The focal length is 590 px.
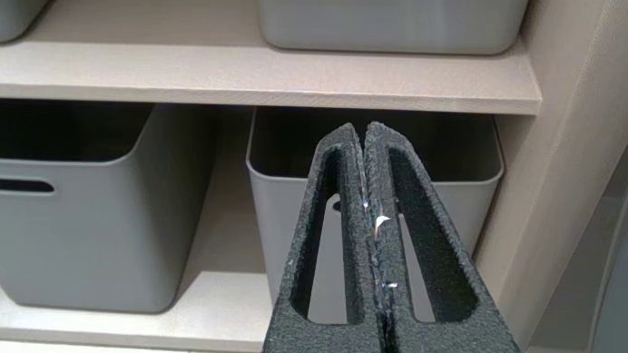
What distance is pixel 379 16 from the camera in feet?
1.575

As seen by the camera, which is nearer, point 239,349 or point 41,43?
point 41,43

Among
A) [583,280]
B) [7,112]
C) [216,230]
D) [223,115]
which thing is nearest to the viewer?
[583,280]

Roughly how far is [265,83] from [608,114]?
26.3cm

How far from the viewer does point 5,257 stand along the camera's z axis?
70.2 cm

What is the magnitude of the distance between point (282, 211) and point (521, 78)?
0.256 metres

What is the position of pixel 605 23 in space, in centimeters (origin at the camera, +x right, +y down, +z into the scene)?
(18.3, -9.6, 36.5)

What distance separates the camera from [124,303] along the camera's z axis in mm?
757

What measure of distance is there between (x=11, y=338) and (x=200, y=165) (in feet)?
1.115

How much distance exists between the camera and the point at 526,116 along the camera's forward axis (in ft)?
1.637

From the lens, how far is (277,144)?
67.5cm

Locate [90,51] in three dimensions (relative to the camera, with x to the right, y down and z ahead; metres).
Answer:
(-0.202, -0.113, 0.525)

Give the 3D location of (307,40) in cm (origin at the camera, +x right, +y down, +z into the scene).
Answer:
(-0.7, -11.8, 50.6)

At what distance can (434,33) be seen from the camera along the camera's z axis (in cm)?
48.6

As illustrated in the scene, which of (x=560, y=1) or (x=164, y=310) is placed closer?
(x=560, y=1)

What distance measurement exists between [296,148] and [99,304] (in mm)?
328

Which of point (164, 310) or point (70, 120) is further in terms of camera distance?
point (70, 120)

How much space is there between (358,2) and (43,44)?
29.0 centimetres

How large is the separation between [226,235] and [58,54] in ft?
1.321

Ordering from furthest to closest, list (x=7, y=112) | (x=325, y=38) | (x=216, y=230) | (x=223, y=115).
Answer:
1. (x=223, y=115)
2. (x=216, y=230)
3. (x=7, y=112)
4. (x=325, y=38)

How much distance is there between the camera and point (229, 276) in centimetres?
81.7

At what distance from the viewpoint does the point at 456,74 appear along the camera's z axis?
0.492m

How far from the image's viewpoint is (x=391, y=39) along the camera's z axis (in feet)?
1.628
